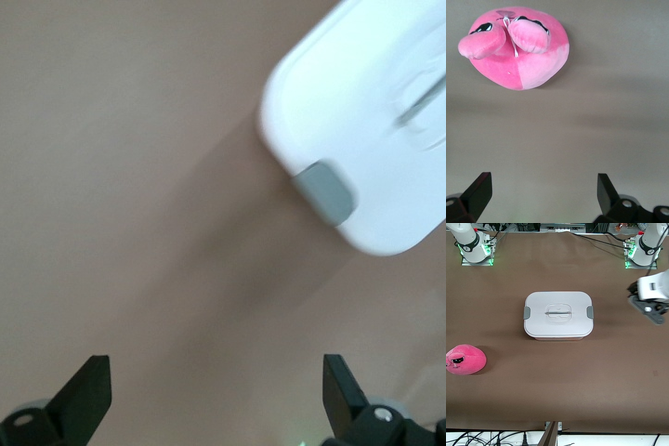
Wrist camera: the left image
How much should the end effector move right or left, up or down, and forward or back to get to the box near [395, 122]?
Right 0.158 m, up 0.146 m, forward 0.191 m.

